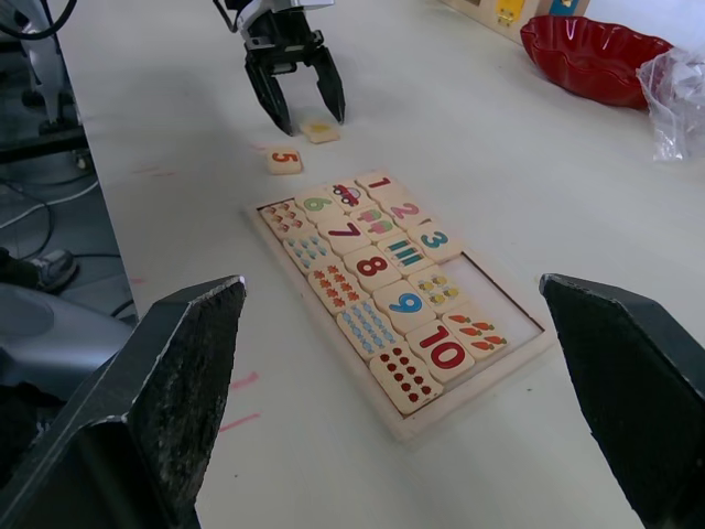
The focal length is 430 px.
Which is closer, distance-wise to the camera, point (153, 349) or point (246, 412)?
point (153, 349)

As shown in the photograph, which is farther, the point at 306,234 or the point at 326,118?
the point at 326,118

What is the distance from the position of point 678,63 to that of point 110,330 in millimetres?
692

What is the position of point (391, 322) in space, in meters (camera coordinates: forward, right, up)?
(0.260, 0.024, -0.037)

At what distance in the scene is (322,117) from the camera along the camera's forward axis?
1.404ft

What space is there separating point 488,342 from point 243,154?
254 mm

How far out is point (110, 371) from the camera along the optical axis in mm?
60

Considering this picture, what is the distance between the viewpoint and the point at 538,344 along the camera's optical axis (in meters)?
0.262

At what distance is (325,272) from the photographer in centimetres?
28.2

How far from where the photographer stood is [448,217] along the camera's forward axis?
33.9 cm

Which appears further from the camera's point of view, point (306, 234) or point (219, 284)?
point (306, 234)

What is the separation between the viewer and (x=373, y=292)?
273mm

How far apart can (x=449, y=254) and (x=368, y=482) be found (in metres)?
0.164

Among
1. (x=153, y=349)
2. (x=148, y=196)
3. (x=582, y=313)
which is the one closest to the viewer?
(x=153, y=349)

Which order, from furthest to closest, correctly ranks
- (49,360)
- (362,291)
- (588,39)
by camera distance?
(588,39)
(49,360)
(362,291)

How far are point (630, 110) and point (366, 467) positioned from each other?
53.3 cm

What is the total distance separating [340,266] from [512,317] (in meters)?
0.116

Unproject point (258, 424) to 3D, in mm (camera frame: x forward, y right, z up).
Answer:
(213, -47, -81)

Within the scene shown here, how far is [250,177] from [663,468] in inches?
13.00

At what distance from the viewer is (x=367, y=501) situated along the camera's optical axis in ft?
0.633

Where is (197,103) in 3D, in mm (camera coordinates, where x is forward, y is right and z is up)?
(425, -155, 158)

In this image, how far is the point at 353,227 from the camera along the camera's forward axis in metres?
0.314

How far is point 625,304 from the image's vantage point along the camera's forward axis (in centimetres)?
7.3
